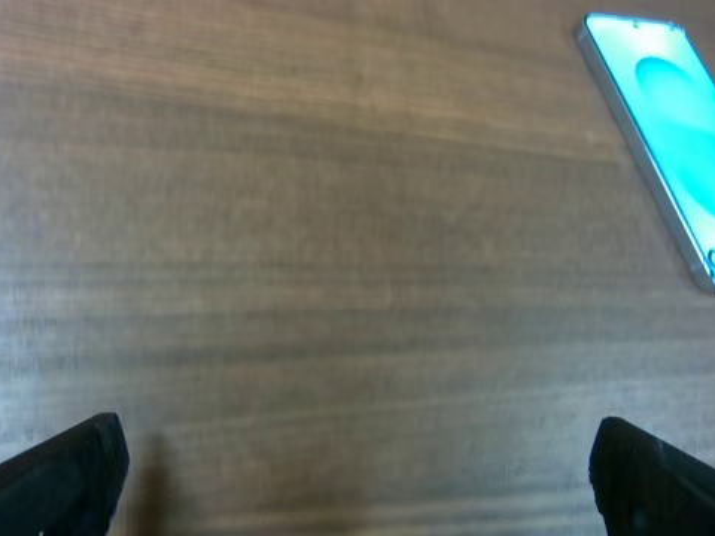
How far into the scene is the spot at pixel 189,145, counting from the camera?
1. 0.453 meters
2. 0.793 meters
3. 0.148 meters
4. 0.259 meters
3. 0.148 meters
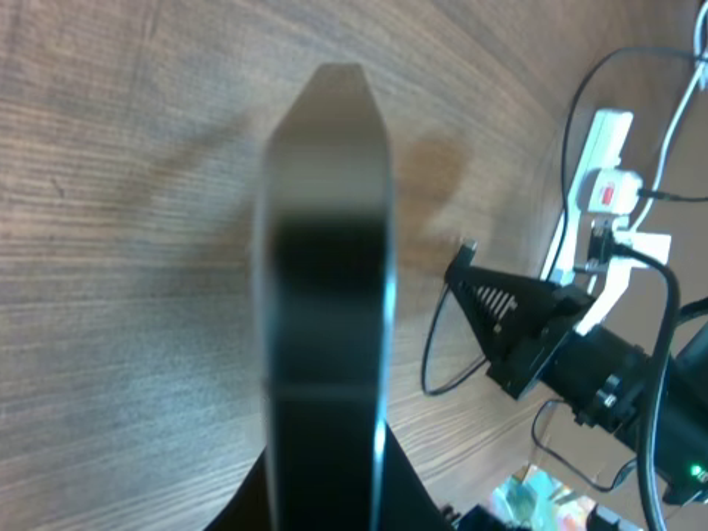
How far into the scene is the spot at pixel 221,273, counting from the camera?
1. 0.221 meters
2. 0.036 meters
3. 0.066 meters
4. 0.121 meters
1. 0.221 meters
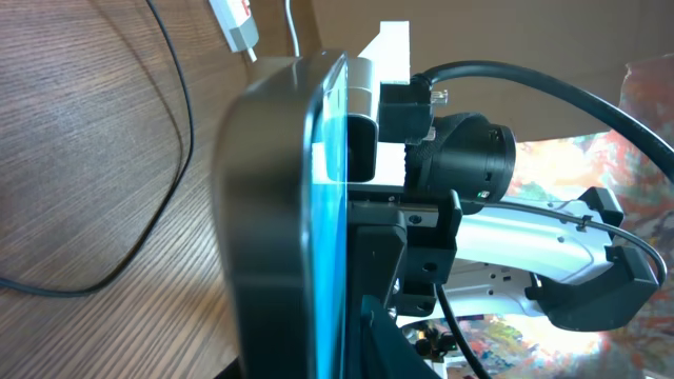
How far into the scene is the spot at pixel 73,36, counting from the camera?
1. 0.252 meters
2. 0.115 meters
1. 0.252 meters
